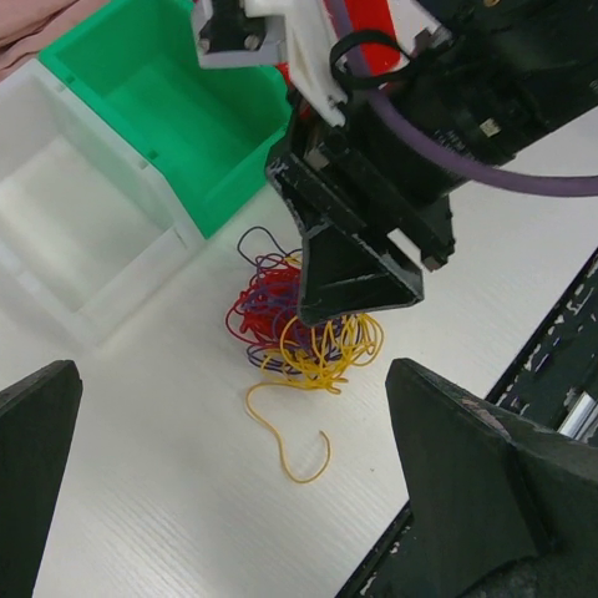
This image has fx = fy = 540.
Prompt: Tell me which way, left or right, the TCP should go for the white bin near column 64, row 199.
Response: left

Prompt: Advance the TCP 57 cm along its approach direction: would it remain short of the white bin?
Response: no

